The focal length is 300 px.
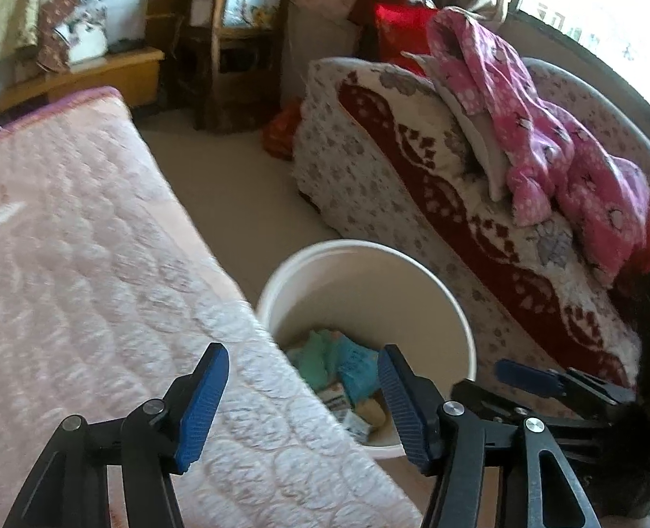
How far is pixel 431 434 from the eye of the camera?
69mm

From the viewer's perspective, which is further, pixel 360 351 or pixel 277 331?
pixel 360 351

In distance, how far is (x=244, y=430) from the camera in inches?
5.54

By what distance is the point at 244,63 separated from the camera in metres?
1.129

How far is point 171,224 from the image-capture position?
8.91 inches

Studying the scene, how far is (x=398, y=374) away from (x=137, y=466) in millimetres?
86

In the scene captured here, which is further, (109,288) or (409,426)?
(109,288)

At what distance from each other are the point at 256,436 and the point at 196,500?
5.2 cm

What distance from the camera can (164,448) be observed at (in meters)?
0.056

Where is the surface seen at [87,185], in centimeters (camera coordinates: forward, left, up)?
(23.2, 24.7, 8.7)

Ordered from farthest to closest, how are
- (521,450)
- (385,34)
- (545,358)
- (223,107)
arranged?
(223,107) > (385,34) > (545,358) > (521,450)

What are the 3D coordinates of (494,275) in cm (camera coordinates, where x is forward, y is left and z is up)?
(50.1, -32.4, -1.8)

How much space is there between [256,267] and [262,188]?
1.188 ft

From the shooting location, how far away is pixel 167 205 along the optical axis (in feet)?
0.790

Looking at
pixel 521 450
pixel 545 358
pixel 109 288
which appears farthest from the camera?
pixel 545 358

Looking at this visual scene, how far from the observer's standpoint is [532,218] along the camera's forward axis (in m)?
0.481

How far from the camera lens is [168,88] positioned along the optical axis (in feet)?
4.059

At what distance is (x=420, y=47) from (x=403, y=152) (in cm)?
40.6

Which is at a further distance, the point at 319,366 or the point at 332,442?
the point at 319,366

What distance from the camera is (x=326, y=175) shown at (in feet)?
2.792

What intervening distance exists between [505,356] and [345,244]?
461 mm

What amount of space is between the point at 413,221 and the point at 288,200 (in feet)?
1.673

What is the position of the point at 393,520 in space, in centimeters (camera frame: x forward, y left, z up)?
(11.9, -4.3, -14.5)
